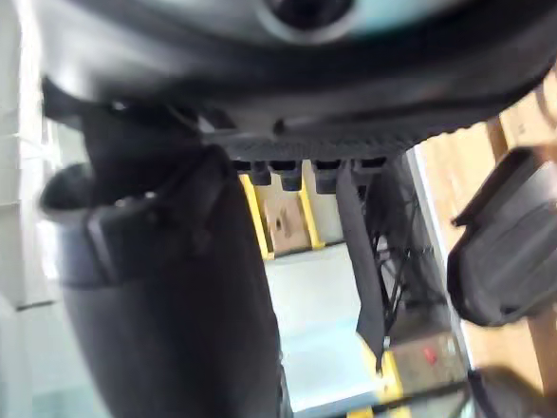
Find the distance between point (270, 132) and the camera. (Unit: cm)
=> approximately 6.4 cm
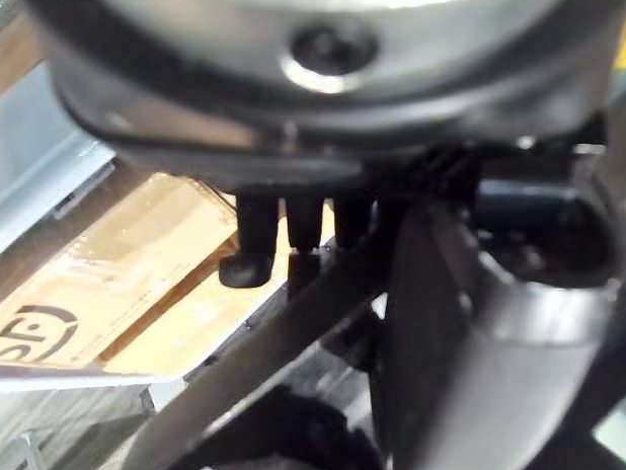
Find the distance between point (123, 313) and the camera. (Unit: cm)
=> approximately 34.8 cm
